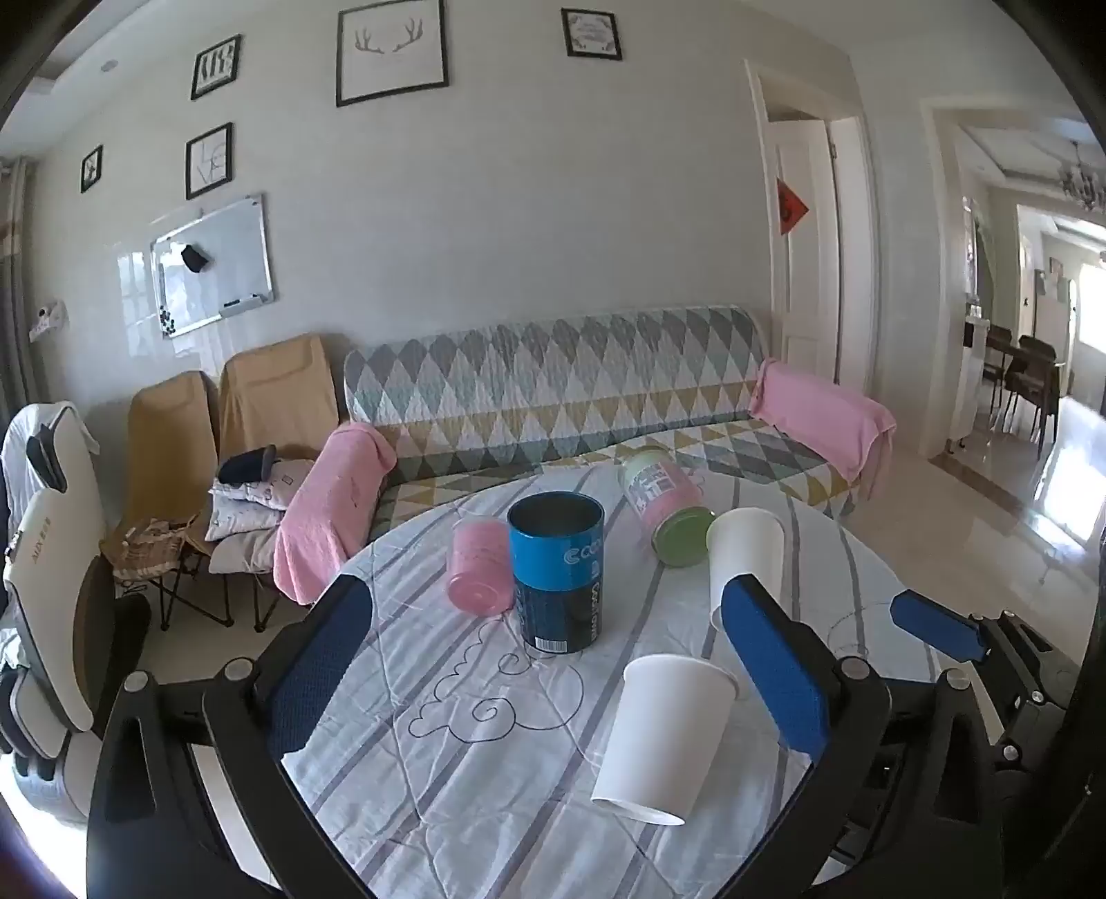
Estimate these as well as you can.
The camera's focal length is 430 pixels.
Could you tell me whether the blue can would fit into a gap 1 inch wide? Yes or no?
No
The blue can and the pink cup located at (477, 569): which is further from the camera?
The pink cup
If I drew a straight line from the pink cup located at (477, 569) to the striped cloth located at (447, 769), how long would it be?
6.1 inches
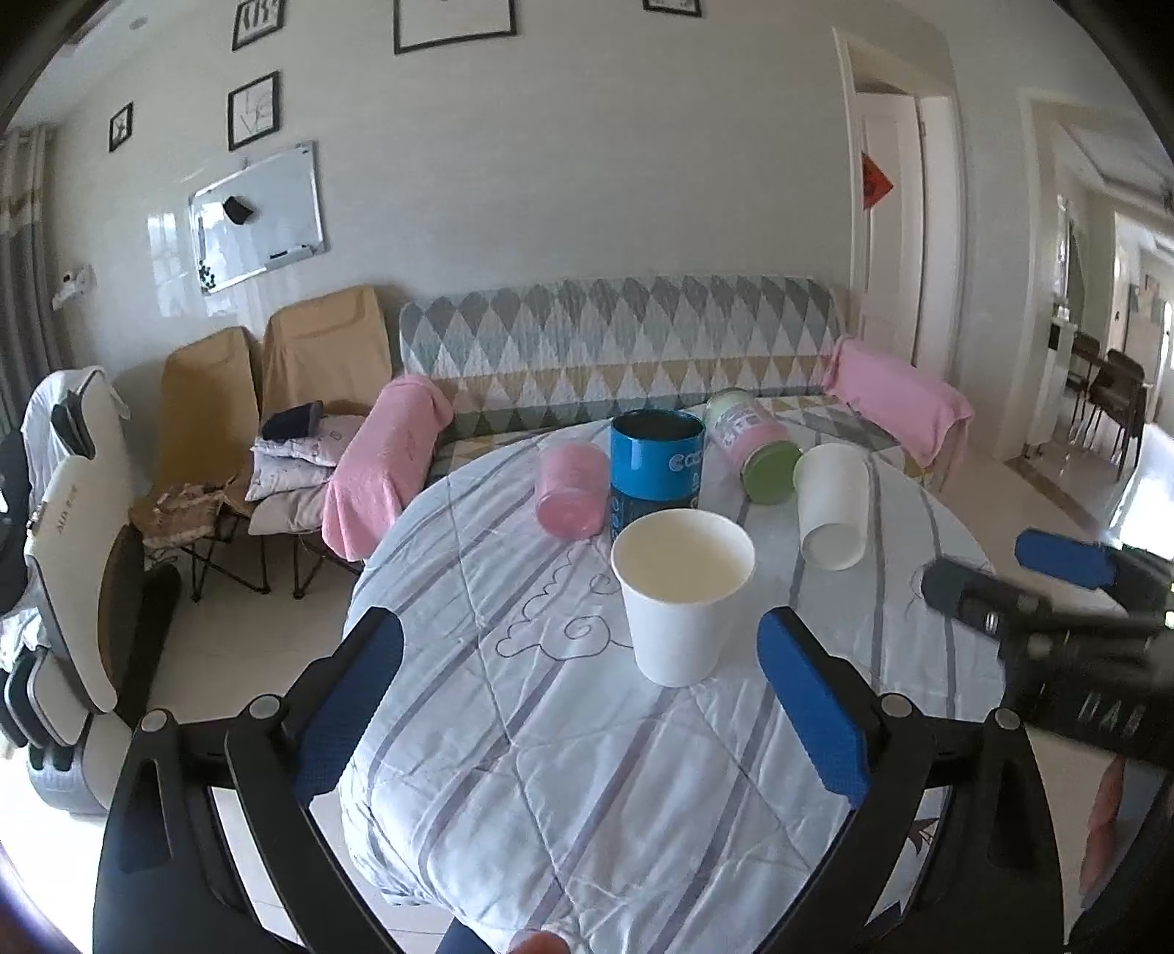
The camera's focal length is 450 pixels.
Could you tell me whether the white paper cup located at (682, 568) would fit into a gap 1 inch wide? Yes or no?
No
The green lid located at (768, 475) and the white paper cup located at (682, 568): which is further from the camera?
The green lid
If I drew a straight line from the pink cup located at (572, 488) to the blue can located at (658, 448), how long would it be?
3.6 inches
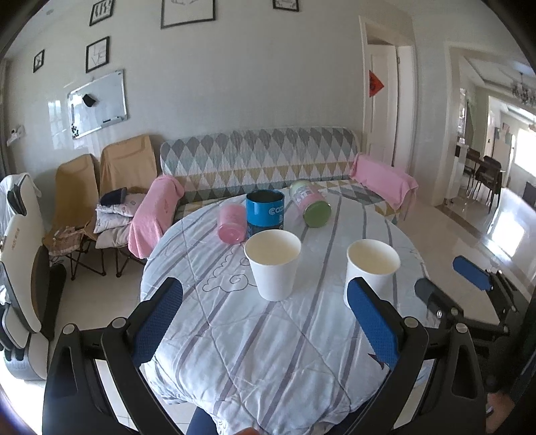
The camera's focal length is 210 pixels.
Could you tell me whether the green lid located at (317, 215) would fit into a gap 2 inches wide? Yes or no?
No
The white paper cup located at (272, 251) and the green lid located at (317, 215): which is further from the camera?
The green lid
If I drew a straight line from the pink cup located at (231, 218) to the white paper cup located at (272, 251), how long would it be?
5.9 inches
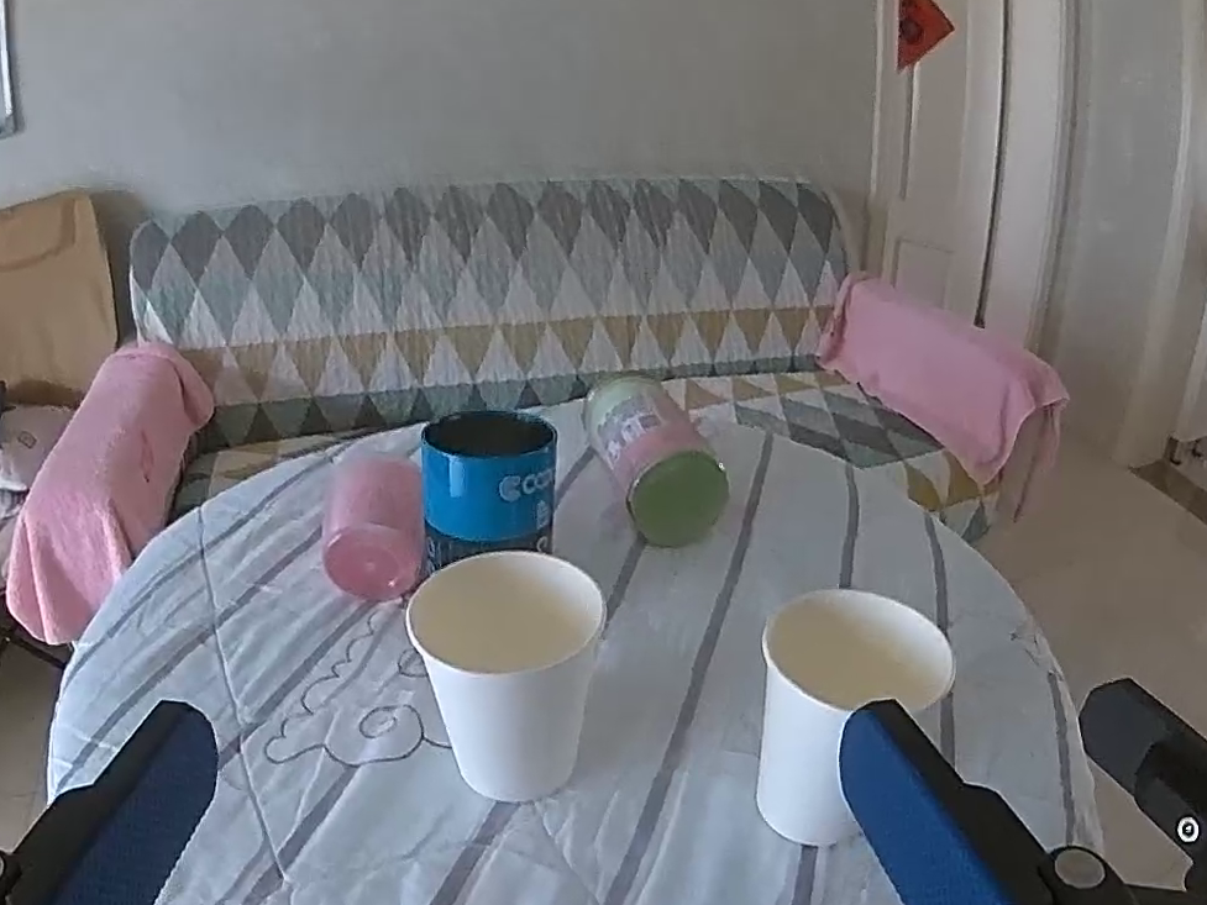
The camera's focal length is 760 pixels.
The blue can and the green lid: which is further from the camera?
The green lid
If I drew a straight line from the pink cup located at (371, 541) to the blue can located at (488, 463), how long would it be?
3.9 inches
